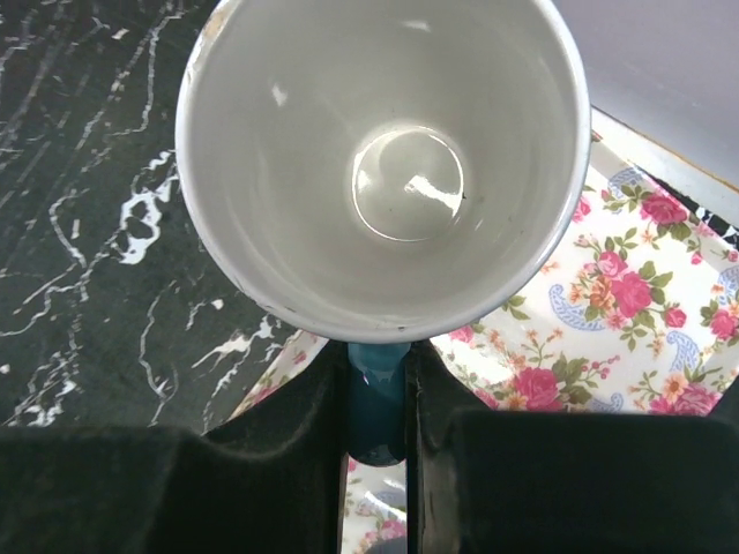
Operator: Could you check if the point at column 10, row 403 is closer to the camera than 0.14 m?
Robot: no
Operator: Between the point at column 595, row 521 and the point at column 105, row 210, which is at greater depth?
Robot: the point at column 105, row 210
Operator: The point at column 500, row 354 is how far from the camera?
Robot: about 0.287 m
Operator: quick q: the point at column 494, row 98 under 0.06 m from the cam?
Robot: no
Operator: Work out how far the point at column 127, row 43 is from the camera's viewpoint.
Robot: about 0.297 m
Operator: What's the camera depth reading for the point at column 51, row 366?
Robot: about 0.298 m
Operator: Determine the distance from the point at column 595, row 521 to the point at column 127, row 43.
Robot: about 0.342 m
